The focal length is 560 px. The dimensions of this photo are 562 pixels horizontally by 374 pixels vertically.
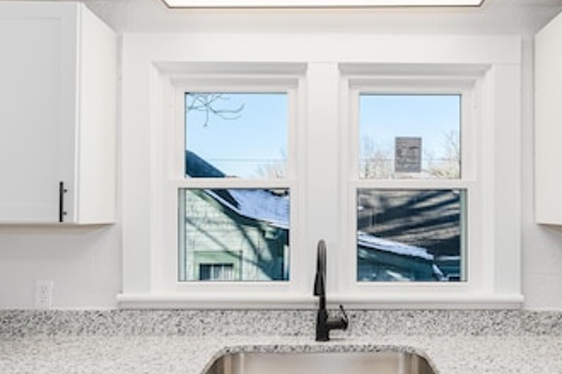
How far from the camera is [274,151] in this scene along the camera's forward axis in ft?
7.82

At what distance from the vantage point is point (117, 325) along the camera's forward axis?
7.53ft

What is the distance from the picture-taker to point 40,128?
2008mm

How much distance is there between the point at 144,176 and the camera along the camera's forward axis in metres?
2.31

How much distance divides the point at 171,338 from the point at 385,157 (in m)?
1.13

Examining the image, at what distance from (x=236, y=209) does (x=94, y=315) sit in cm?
70

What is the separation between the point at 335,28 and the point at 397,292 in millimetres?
1104

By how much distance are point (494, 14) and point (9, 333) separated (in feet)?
7.61

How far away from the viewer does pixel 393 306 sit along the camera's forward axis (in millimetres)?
2211

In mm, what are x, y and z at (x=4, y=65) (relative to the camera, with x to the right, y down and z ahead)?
(-936, -411, 2022)

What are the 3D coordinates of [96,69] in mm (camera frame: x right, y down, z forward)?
(-675, -433, 2164)

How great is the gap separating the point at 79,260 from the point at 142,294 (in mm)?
298

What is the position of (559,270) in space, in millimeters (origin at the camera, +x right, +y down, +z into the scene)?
(1131, 340, 2185)

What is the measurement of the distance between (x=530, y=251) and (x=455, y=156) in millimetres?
498

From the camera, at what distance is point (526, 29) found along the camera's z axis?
2.23 m

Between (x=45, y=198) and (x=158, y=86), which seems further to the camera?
(x=158, y=86)

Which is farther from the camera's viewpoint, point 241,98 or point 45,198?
point 241,98

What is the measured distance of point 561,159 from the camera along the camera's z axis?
196cm

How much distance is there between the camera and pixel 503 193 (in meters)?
2.20

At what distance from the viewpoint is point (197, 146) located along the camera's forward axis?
242cm
